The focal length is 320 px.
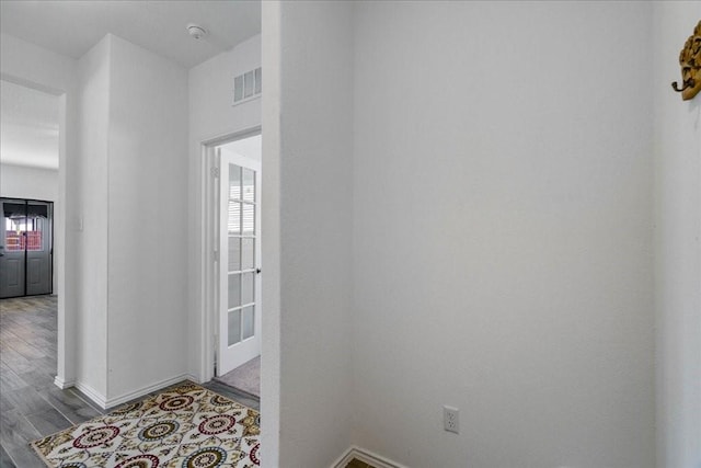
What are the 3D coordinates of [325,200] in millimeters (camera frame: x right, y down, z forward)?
(-125, -172, 1599)

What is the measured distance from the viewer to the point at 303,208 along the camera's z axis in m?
1.46

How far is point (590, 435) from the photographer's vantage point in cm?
122

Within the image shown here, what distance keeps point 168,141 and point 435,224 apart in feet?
7.69

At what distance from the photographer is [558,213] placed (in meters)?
1.28

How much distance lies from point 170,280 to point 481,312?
2.42 meters

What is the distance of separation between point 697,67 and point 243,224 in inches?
119

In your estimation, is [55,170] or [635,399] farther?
[55,170]

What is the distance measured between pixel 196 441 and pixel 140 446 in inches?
11.8

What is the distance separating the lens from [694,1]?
84 cm

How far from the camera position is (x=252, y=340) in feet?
10.4

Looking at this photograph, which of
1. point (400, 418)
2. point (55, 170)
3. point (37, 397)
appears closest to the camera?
point (400, 418)

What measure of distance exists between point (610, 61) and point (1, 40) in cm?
367

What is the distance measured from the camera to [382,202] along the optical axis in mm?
1701

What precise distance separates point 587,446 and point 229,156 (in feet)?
9.88

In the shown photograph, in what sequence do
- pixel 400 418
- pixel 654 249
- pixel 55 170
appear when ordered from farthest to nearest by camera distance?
1. pixel 55 170
2. pixel 400 418
3. pixel 654 249

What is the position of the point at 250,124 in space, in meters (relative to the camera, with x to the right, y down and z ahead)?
(-0.76, -0.83, 2.39)

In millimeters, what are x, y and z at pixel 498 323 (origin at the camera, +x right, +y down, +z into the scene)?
(648, 392, 1382)

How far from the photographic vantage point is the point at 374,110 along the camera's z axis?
174 cm

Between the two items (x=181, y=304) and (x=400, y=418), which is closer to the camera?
(x=400, y=418)

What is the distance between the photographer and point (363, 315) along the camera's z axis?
176 centimetres

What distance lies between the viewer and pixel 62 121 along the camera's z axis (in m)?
2.58

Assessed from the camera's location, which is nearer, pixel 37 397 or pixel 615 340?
pixel 615 340
